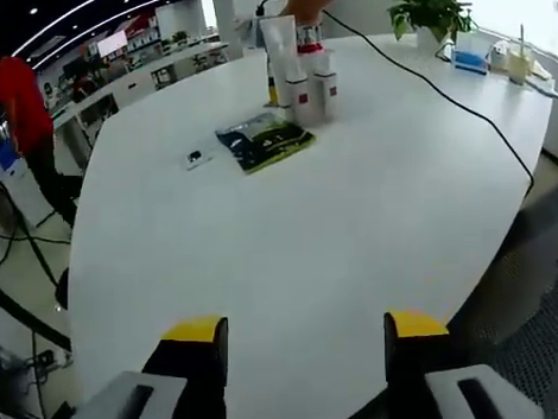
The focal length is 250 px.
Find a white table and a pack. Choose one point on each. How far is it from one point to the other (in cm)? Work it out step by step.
White table: at (303, 222), depth ≈ 24.7 cm
Pack: at (265, 140), depth ≈ 36.6 cm
Gap across the image ≈ 12.6 cm
Depth gap = 36.6 - 24.7 = 11.9 cm
Total distance = sqrt(gap across the image^2 + depth gap^2) = sqrt(12.6^2 + 11.9^2) = 17.3 cm
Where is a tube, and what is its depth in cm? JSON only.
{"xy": [280, 48], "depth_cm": 32.5}
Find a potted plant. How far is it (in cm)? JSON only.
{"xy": [430, 12], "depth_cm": 71.6}
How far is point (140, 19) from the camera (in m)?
3.467
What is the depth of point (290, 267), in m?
0.211
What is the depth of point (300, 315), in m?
0.178
